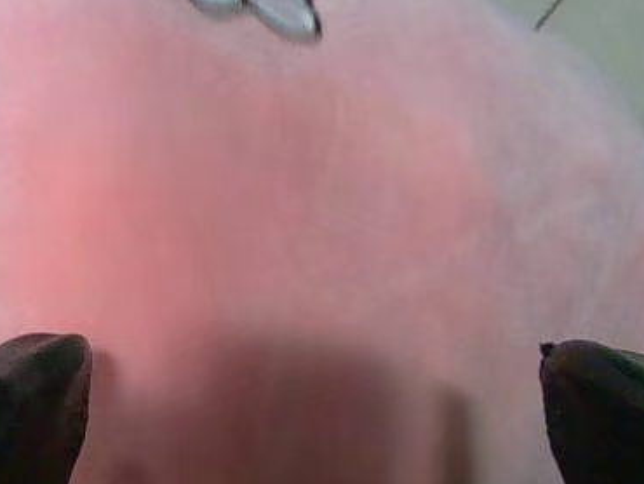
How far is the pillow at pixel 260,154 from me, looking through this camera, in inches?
6.1 inches
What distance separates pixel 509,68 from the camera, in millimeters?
218 millimeters
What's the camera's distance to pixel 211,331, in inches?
5.3 inches
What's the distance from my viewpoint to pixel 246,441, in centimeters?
13.4 centimeters
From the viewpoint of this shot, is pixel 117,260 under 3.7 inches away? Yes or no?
no
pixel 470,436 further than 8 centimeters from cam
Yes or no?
yes
